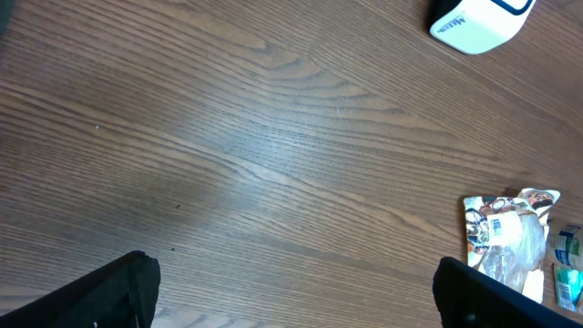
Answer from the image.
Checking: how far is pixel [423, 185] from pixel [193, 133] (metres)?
~0.287 metres

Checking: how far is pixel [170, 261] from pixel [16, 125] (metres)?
~0.172 metres

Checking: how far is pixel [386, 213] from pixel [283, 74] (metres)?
~0.207 metres

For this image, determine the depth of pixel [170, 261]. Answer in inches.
~11.2 inches

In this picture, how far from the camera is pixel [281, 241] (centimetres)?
~32.2 centimetres

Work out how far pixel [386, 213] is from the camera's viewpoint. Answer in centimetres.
~36.5 centimetres

